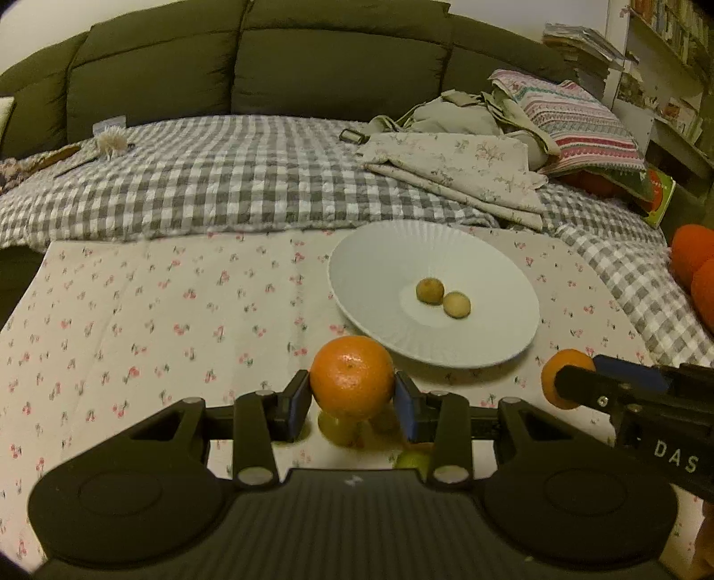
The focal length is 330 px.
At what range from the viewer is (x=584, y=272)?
0.380m

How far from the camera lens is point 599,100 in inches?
33.59

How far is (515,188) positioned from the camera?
1.639 ft

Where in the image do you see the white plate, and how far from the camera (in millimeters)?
(491, 339), 282 millimeters

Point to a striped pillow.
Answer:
[576, 121]

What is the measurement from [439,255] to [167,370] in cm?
31.1

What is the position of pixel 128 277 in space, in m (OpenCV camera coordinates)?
(-0.267, -0.026, 0.331)

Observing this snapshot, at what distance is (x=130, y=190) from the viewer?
375 mm

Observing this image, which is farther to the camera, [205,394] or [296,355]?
[296,355]

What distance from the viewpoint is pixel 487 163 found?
1.792ft

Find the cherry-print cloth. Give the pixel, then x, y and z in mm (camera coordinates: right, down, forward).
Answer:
(179, 312), at (-173, 13, 300)

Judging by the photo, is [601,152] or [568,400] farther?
[601,152]

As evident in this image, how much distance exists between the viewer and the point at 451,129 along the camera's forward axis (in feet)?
2.031

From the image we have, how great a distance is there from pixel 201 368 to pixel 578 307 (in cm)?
41.9

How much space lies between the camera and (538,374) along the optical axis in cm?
28.1

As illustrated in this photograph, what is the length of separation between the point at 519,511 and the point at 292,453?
0.636 feet

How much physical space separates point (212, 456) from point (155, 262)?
0.859ft

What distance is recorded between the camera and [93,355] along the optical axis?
245 mm

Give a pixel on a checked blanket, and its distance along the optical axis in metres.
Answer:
(223, 179), 0.408 metres

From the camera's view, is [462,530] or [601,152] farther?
[601,152]

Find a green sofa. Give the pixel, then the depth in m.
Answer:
(313, 67), 0.723 m

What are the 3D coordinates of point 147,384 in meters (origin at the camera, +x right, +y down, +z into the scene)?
(-0.173, 0.072, 0.236)
